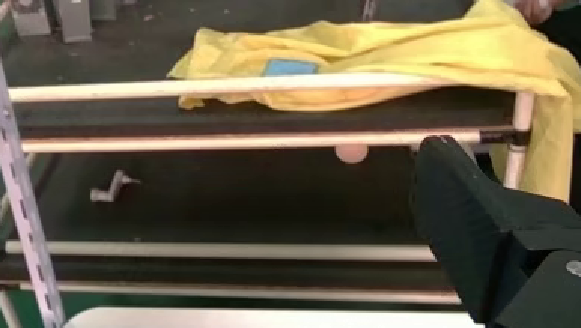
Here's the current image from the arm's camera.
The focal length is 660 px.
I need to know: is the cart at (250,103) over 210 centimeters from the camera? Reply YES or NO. NO
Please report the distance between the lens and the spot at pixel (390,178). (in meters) 1.661 meters
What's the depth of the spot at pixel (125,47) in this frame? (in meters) 1.366 meters
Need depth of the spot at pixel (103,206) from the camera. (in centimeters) 146.9 centimeters
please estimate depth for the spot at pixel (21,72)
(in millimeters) 1269 millimeters
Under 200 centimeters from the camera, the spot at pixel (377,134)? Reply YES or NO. YES
